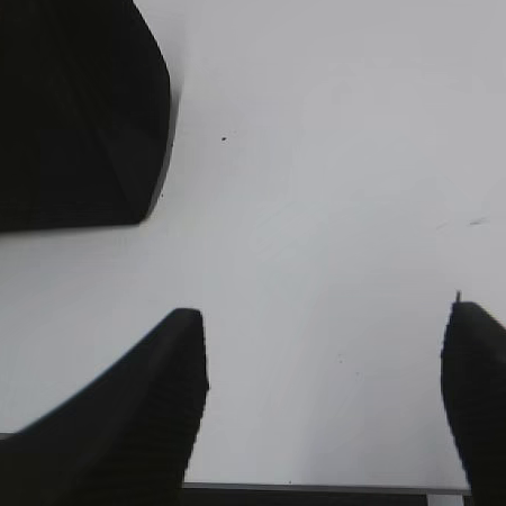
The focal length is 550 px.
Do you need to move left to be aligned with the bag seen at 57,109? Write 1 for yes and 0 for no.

1

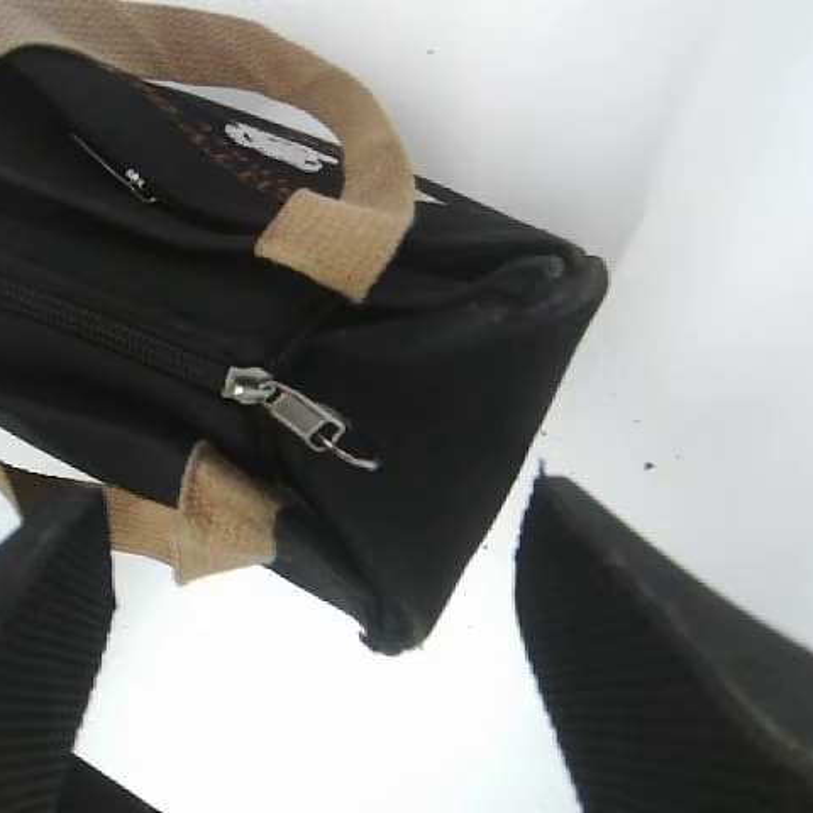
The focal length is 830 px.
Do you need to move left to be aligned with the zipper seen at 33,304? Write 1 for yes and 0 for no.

1

